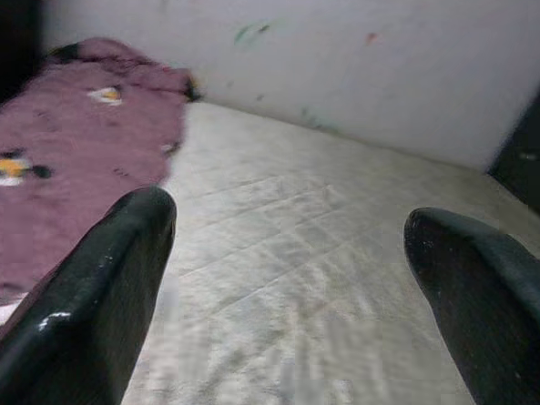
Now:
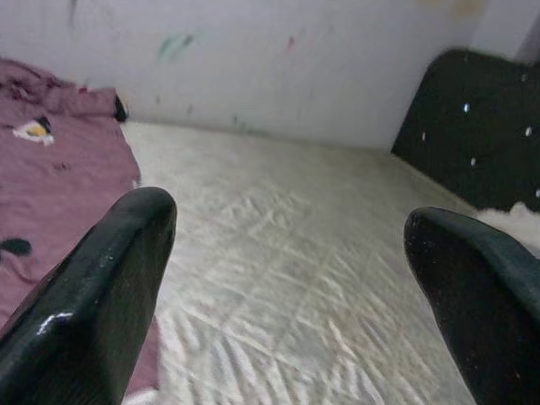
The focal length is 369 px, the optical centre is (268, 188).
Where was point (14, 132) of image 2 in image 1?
[92, 93]
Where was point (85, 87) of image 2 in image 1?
[167, 67]
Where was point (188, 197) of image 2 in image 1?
[217, 168]
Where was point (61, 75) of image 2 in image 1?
[151, 55]
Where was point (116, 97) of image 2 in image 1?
[188, 77]
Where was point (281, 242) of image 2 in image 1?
[287, 225]
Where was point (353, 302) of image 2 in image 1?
[334, 297]
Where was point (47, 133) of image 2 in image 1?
[118, 98]
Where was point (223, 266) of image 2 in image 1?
[211, 230]
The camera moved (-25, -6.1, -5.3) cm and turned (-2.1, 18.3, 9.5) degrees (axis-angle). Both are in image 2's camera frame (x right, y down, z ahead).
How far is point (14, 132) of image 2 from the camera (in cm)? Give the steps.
In image 1: (92, 93)
Lens distortion: small
Without the rotation = (92, 93) rotated by (2.1, -18.3, -9.5) degrees = (-109, 102)
Shift in x = -109 - 14 = -123 px
Pixels from centre = -109 - 268 = -377 px
Depth = (focal length × move right - pixels from centre × move ahead) / shift = (369 × (-25) - (-377) × (-5.3)) / (-123) = (-9225 - 1998.1) / (-123) = -11223.1 / (-123) = 91.2 cm
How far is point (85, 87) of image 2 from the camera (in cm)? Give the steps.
In image 1: (167, 67)
Lens distortion: small
Without the rotation = (167, 67) rotated by (2.1, -18.3, -9.5) degrees = (-4, 63)
Shift in x = -4 - 85 = -89 px
Pixels from centre = -4 - 268 = -272 px
Depth = (focal length × move right - pixels from centre × move ahead) / shift = (369 × (-25) - (-272) × (-5.3)) / (-89) = (-9225 - 1441.6) / (-89) = -10666.6 / (-89) = 119.8 cm
